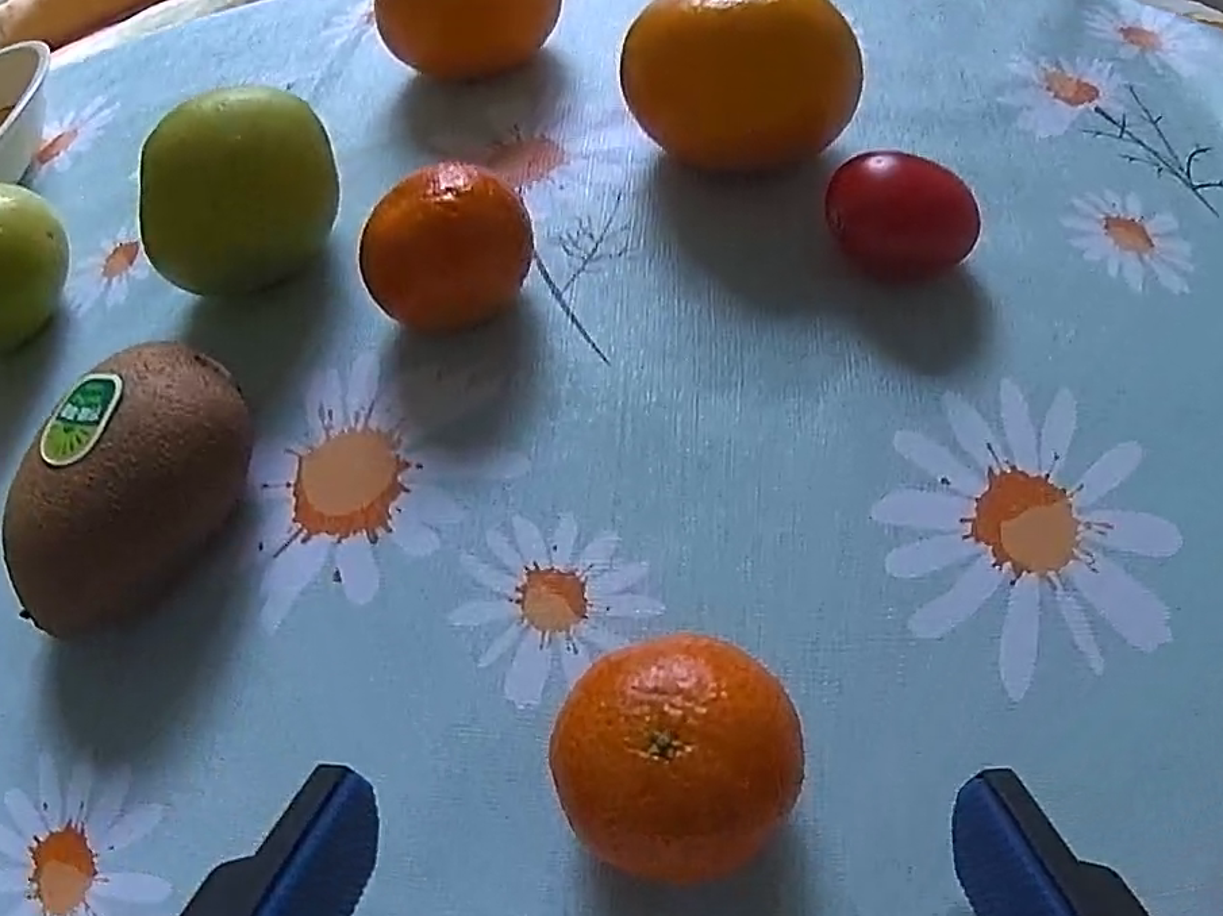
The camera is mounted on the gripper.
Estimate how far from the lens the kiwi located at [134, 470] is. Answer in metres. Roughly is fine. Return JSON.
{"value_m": 0.13}
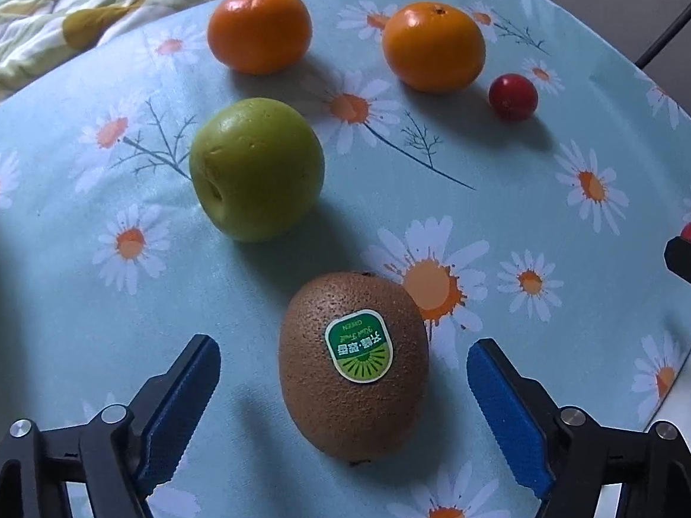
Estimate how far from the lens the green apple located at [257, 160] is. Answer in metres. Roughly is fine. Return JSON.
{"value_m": 0.11}
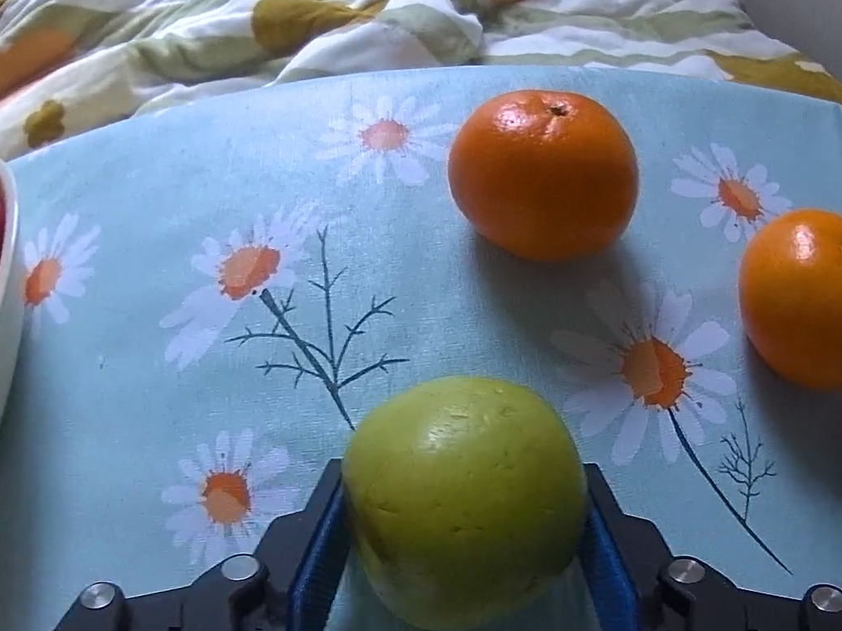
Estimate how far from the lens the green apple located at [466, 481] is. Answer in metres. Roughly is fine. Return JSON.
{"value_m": 0.08}
